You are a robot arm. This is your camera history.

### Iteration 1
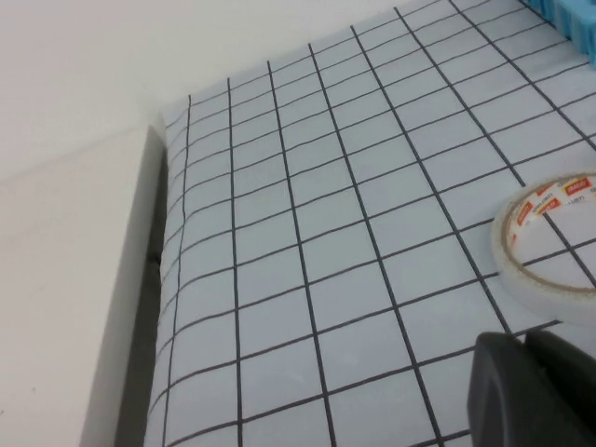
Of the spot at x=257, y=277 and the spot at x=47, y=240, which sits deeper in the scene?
The spot at x=47, y=240

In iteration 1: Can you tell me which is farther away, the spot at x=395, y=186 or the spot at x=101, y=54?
The spot at x=101, y=54


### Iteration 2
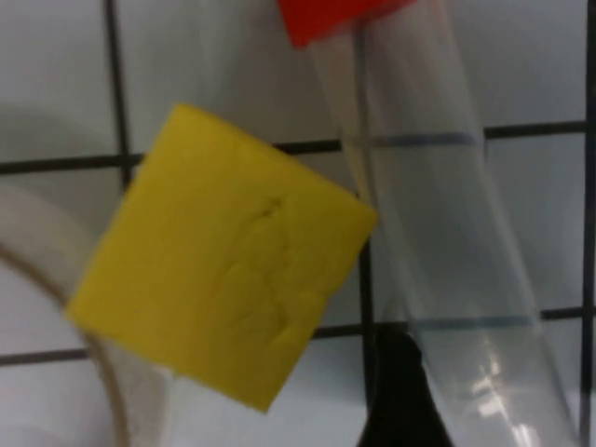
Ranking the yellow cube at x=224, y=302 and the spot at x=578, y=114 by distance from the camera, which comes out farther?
The spot at x=578, y=114

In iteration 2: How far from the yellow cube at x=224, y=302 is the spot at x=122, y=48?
Roughly 2.3 in


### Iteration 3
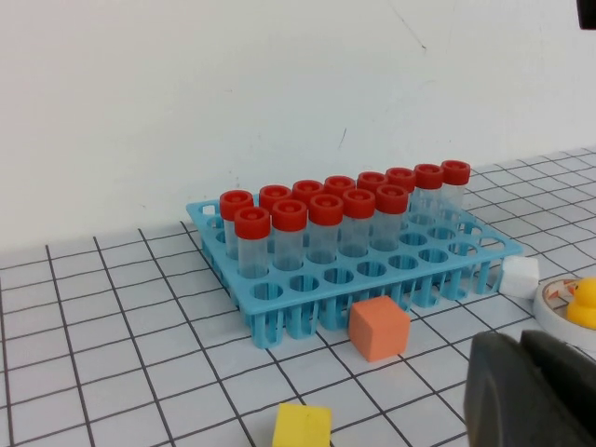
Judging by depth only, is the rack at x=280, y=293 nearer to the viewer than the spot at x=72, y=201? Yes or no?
Yes

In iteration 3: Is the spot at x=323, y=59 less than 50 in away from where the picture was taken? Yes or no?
Yes

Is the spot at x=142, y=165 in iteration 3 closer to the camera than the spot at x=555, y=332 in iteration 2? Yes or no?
No

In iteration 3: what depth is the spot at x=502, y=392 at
Roughly 3.6 in

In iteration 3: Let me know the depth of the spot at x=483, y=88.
Roughly 30.7 in

